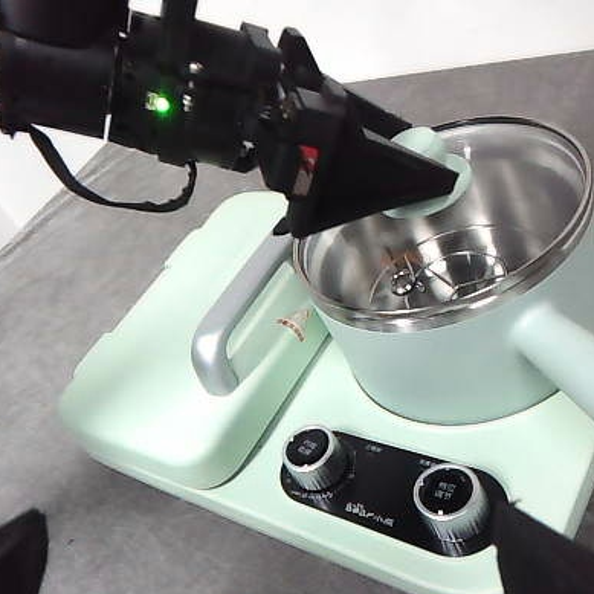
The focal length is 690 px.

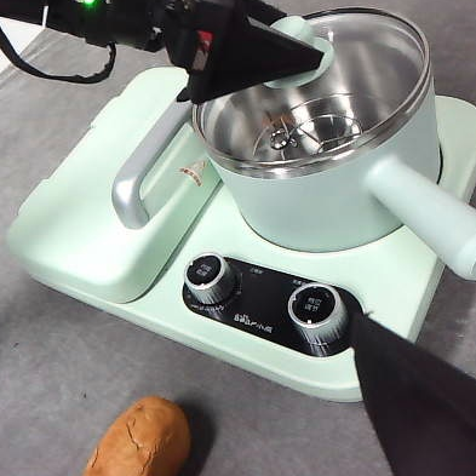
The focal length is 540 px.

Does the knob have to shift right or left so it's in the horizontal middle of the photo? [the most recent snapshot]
left

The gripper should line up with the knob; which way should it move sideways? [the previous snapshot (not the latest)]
right

